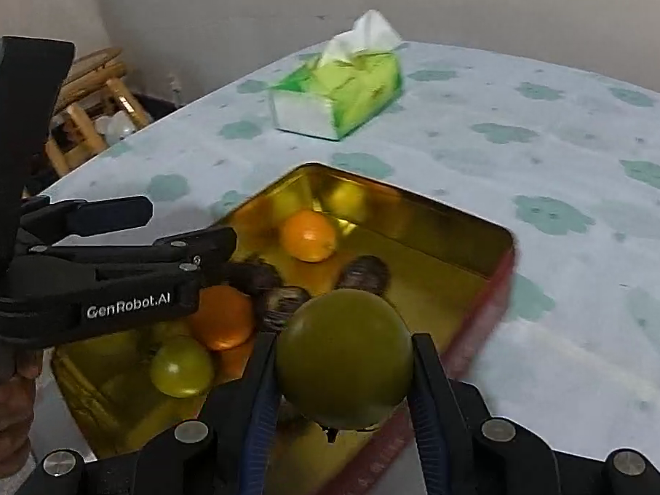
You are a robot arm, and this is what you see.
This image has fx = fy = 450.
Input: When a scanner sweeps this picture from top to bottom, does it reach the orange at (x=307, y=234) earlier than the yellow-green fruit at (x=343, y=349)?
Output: Yes.
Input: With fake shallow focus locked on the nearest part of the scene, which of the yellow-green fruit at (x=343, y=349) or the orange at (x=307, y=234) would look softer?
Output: The orange.
